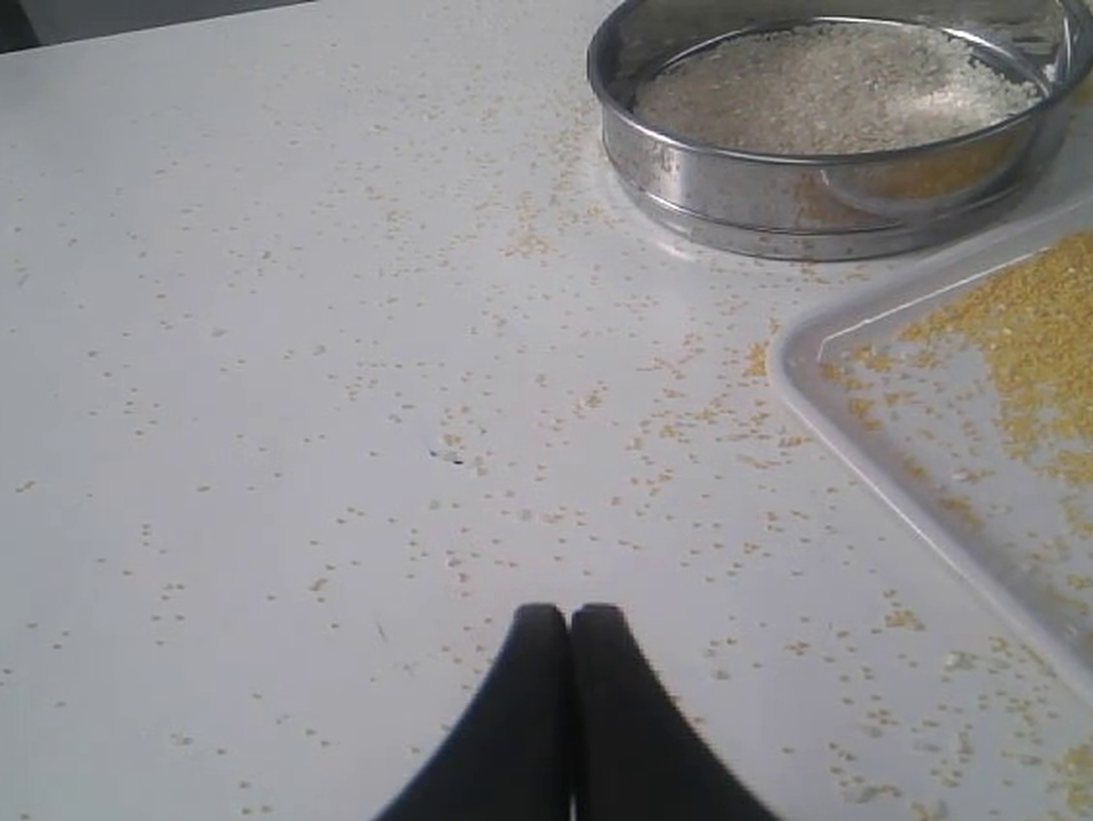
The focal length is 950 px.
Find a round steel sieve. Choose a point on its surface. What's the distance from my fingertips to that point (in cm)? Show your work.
Where the fingertips would meet: at (567, 673), depth ≈ 12.0 cm
Round steel sieve: at (844, 120), depth ≈ 42.7 cm
Ahead = object depth - fingertip depth = 42.7 - 12.0 = 30.7 cm
Right of the fingertips ≈ 12.8 cm
Down from the fingertips ≈ -16.5 cm
Distance = √(ahead² + right² + down²) = √(30.7² + 12.8² + (-16.5)²) = 37.1 cm
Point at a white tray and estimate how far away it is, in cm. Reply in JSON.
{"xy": [846, 377], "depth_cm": 32.4}
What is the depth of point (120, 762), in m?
0.262
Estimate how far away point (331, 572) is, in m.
0.298
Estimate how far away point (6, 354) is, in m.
0.404
